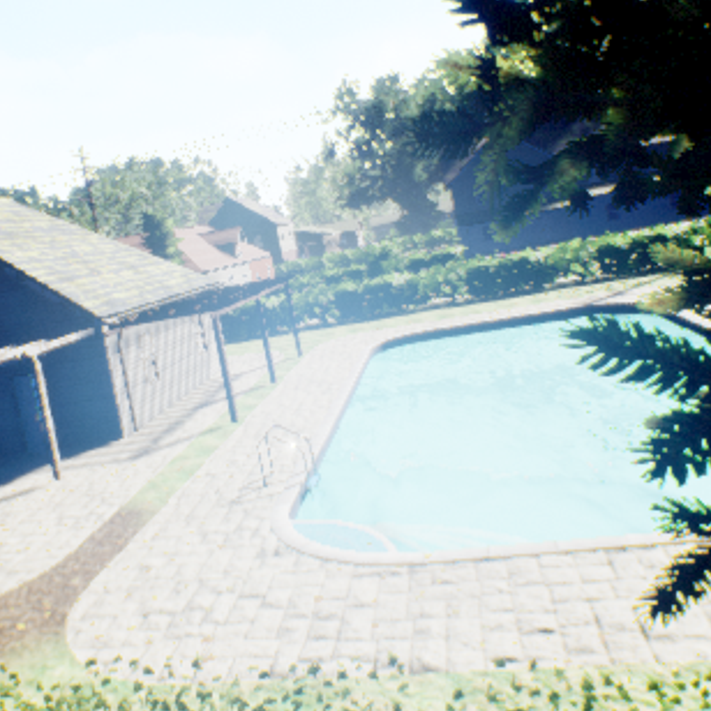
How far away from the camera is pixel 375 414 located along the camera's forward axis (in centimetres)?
2647

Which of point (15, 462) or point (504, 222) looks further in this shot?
point (15, 462)

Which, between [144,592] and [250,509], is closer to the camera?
[144,592]

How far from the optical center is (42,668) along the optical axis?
29.5 ft

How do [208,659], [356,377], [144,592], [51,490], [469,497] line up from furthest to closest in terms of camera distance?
[356,377] → [469,497] → [51,490] → [144,592] → [208,659]

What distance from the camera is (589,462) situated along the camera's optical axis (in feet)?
65.9

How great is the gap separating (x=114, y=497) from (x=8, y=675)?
20.8ft

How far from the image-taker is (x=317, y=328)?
36.8 m

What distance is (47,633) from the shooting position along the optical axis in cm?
982

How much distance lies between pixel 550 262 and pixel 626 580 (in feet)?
97.2

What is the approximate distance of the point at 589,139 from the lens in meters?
4.85

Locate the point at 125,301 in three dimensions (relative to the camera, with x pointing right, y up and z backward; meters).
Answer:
(-6.90, 1.64, -21.31)

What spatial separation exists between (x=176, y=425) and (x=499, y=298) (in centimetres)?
1951

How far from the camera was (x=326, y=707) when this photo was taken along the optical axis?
7553mm

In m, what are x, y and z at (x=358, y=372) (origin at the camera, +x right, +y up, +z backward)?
(-0.01, -0.46, -23.98)

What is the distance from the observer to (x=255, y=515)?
1288cm

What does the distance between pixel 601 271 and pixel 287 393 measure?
19.9 meters

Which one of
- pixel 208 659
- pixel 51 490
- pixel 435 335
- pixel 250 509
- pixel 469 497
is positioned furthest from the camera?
pixel 435 335

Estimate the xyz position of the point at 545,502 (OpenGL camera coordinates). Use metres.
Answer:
(4.13, -3.17, -17.69)

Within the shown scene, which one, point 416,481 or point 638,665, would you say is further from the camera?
point 416,481

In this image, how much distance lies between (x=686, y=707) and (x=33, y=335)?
17.9 m

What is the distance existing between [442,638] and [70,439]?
1493 centimetres

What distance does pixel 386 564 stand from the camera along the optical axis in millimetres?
10309
